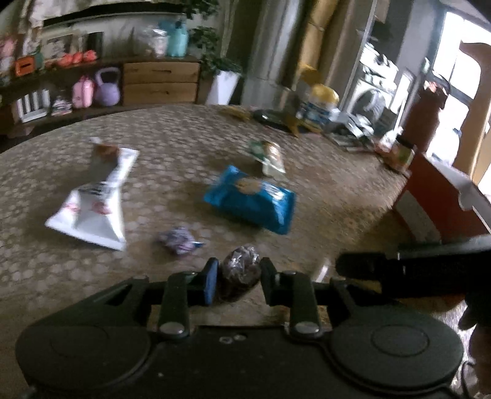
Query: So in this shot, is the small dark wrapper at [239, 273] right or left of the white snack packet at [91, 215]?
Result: right
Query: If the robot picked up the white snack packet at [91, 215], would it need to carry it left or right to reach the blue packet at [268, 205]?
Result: right
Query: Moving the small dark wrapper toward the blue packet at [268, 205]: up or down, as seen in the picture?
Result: up
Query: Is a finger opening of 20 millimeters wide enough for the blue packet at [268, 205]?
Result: nope
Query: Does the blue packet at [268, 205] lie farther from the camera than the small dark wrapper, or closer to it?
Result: farther
